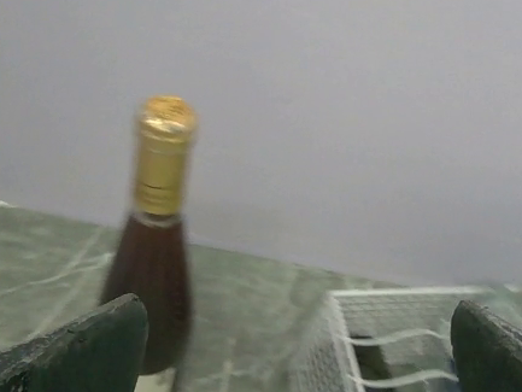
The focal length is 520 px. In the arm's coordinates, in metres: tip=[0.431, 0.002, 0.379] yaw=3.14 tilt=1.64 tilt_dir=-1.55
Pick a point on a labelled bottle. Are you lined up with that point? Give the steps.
Labelled bottle: pixel (151, 259)
Spot straight below the gripper: below the image
Error right in the image ~ -0.058 m
Error up in the image ~ 0.119 m
Image right, in the arm's axes = (cos(yaw), sin(yaw)) = (cos(3.14), sin(3.14)) = (-1.000, 0.002)
Image up, in the arm's axes = (-sin(yaw), cos(yaw)) = (-0.002, -1.000)
Move = error right * image right + error up * image up = -0.058 * (-1.000, 0.002) + 0.119 * (-0.002, -1.000) = (0.058, -0.119) m
Goal = tip + move = (0.431, 0.002) + (0.058, -0.119) = (0.489, -0.117) m
Distance to move = sqrt(0.058**2 + (-0.119)**2) = 0.132 m
Lined up (within 0.02 m)? 0.132 >= 0.02, so no
